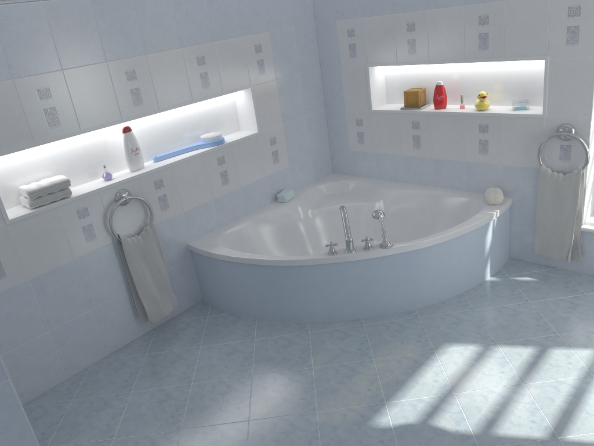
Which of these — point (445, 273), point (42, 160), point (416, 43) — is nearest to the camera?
point (42, 160)

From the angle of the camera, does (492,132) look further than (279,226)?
No

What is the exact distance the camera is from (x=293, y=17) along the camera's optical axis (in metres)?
3.81

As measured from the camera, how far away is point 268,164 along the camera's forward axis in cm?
388

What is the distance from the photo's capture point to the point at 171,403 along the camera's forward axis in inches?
106

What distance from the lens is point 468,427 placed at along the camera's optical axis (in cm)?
227

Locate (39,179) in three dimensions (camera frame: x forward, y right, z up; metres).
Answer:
(2.89, -1.44, 0.24)

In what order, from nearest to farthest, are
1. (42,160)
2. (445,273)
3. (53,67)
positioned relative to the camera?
(53,67) → (42,160) → (445,273)

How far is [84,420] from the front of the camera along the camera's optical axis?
8.72 feet

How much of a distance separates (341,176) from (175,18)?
6.07 ft

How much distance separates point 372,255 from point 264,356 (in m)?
0.85

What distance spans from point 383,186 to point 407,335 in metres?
1.38

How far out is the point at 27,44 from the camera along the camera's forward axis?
2552 millimetres

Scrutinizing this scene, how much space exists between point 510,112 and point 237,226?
6.40ft

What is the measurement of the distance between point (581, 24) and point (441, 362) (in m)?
1.96

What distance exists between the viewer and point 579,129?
2975 mm

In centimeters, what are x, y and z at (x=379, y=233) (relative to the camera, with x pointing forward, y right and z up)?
(389, 62, -8)

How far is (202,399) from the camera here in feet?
8.78

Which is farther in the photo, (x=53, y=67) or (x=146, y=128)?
(x=146, y=128)

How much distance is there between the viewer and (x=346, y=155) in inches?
168

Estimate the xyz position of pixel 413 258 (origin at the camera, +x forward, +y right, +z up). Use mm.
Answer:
(3033, 689, -207)

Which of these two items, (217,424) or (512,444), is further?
(217,424)

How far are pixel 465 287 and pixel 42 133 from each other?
8.57ft
